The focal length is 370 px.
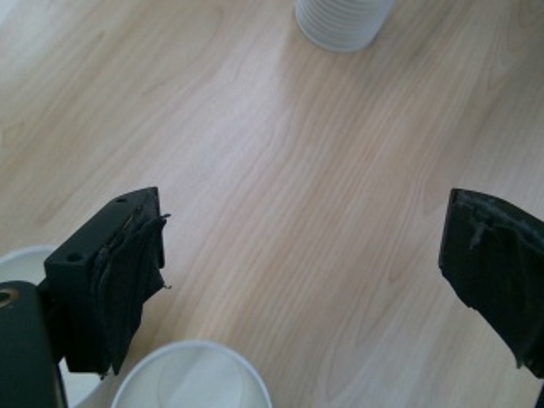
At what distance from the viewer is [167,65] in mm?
282

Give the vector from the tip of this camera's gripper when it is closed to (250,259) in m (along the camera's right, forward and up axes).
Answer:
(-0.022, 0.140, -0.030)

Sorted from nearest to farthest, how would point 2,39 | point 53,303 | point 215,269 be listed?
point 53,303, point 215,269, point 2,39

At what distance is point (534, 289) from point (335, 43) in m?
0.268

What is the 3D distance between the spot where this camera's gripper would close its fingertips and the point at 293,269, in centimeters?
14.7

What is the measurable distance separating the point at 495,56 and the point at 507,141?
3.12 inches

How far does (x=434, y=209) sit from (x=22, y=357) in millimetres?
278

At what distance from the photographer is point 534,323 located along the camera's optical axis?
0.233ft

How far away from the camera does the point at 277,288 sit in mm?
252

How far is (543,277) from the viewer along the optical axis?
6.9 centimetres

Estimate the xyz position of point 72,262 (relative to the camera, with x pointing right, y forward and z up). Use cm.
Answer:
(-3.6, 6.5, -1.0)

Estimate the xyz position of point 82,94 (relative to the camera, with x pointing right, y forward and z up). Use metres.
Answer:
(-0.140, 0.268, 0.081)

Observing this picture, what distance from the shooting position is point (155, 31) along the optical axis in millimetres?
287

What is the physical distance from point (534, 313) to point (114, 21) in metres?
0.321

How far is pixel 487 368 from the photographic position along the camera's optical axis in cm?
25.6

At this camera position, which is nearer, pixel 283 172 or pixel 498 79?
pixel 283 172

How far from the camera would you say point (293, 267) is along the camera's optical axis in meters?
0.256

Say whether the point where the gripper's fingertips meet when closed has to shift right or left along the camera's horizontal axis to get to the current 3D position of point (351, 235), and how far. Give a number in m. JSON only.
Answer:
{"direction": "right", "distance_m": 0.049}

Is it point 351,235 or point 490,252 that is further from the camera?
point 351,235

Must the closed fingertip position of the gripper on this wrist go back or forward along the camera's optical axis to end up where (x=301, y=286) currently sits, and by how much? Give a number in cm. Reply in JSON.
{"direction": "forward", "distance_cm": 14.0}

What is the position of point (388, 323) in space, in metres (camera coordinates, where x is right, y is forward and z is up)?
(0.080, 0.255, -0.083)

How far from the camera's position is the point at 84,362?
7.0cm

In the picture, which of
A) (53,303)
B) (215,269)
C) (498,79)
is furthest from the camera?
(498,79)

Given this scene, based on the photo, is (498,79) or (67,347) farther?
(498,79)

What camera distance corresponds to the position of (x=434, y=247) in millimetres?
272

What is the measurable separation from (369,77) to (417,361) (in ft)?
0.710

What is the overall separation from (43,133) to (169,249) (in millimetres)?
123
